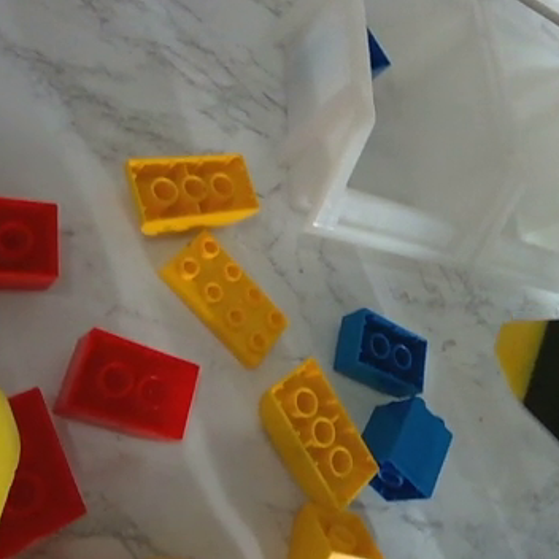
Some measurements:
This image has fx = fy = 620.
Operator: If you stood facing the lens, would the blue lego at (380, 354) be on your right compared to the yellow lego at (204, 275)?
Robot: no
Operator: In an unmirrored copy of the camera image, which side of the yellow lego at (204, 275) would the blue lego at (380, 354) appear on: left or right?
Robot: right
